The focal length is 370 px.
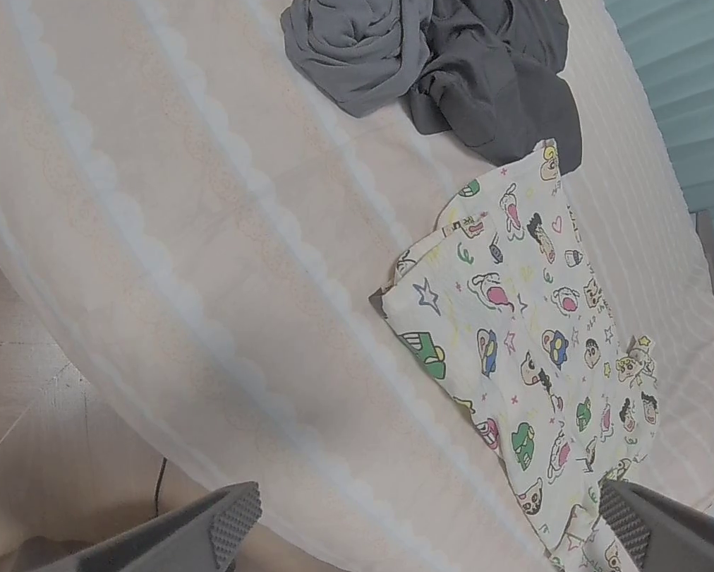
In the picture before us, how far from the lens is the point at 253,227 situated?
0.228 metres

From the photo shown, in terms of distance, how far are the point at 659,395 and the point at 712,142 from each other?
49.87 inches

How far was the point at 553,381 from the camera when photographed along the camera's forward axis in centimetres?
36.6

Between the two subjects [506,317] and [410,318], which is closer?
[410,318]

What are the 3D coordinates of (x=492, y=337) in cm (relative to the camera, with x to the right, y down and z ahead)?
(11.3, 4.3, 29.2)

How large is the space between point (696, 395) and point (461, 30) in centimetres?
95.4

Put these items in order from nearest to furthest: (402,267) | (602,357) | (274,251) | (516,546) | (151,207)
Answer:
(151,207) → (274,251) → (402,267) → (516,546) → (602,357)

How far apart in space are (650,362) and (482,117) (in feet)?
1.936

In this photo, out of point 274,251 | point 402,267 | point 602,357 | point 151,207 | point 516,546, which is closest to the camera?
point 151,207

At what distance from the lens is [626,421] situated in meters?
0.469

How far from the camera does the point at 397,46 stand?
254 millimetres

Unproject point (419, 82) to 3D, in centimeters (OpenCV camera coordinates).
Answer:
(4.7, -17.1, 28.3)

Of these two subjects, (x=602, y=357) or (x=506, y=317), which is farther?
(x=602, y=357)

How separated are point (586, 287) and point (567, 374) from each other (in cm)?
13.3

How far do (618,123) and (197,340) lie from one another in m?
0.898

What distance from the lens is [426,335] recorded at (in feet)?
0.831

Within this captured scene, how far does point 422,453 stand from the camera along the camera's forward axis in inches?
10.56

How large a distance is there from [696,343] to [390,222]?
3.263 ft

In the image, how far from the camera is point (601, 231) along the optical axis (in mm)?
501

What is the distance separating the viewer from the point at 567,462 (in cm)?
35.2

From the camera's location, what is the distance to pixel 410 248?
0.277 metres

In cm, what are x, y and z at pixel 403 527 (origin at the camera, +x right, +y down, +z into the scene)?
(3.1, 19.2, 25.6)

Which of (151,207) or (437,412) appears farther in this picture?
(437,412)
